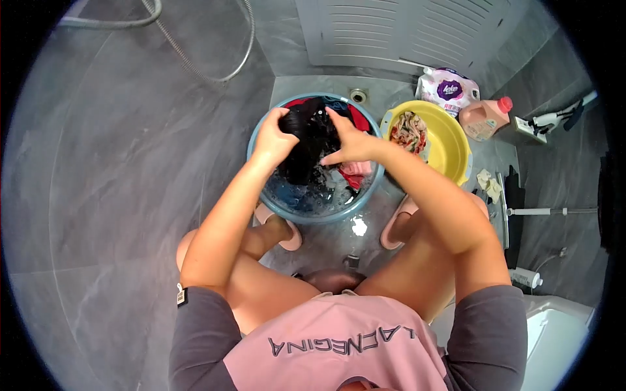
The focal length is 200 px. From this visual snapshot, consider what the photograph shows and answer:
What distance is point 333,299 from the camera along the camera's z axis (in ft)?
1.110

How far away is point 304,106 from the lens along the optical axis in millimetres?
638

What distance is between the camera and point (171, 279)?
13.41 inches

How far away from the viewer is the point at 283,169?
66.5 cm

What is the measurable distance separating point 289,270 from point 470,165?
842mm

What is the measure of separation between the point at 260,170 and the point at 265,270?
267 millimetres

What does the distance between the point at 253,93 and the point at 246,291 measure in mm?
670

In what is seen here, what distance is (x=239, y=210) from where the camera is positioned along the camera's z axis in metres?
0.301

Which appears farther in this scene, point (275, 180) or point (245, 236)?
point (275, 180)

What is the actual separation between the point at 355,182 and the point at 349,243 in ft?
0.868

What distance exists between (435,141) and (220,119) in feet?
2.782

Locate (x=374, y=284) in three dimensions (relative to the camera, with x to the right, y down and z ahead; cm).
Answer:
(16.8, 20.4, 45.9)

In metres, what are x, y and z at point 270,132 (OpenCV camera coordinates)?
(-0.062, -0.117, 0.312)

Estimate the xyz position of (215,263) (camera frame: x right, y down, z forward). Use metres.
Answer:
(-0.146, 0.094, 0.281)

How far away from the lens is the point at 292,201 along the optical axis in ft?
2.148

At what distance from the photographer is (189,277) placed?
26.4 centimetres

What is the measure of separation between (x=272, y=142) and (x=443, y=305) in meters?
0.447

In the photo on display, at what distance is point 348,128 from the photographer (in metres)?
0.373

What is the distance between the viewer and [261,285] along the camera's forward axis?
0.426 meters
